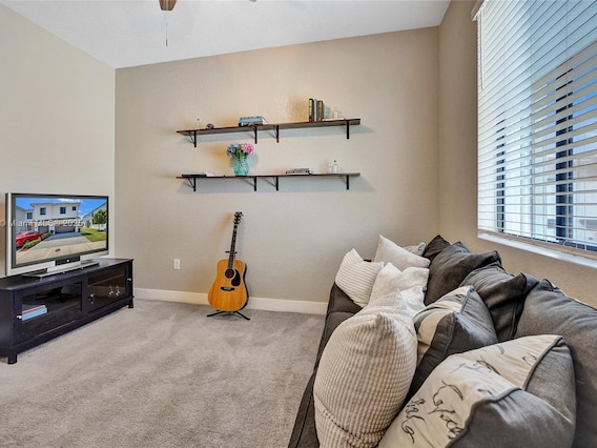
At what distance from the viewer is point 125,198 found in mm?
3447

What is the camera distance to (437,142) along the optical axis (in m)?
2.83

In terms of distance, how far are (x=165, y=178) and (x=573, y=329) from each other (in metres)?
3.49

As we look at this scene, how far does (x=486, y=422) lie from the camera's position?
482 mm

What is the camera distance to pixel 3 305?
1.99 metres

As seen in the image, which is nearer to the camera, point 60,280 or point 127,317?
point 60,280

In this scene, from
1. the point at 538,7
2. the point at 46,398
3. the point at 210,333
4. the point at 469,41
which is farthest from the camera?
the point at 210,333

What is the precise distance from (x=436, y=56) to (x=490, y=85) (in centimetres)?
126

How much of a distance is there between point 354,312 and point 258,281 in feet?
5.28

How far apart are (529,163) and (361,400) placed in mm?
1464

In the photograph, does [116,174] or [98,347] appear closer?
[98,347]

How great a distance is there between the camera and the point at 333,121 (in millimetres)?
2834

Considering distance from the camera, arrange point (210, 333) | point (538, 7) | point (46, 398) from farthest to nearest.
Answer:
point (210, 333) > point (46, 398) > point (538, 7)

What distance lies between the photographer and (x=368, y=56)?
115 inches

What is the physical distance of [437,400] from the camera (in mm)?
575

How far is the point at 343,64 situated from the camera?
2.97m

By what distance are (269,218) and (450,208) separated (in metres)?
1.69

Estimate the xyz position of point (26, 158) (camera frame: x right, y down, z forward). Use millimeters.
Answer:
(-2407, -582, 2508)

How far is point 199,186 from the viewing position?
3.28 m

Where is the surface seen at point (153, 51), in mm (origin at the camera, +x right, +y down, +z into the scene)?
(-1536, -1831, 3066)

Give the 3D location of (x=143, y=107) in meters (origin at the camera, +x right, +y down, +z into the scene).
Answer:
(-1.82, -1.36, 3.37)

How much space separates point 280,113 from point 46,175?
2.32 m
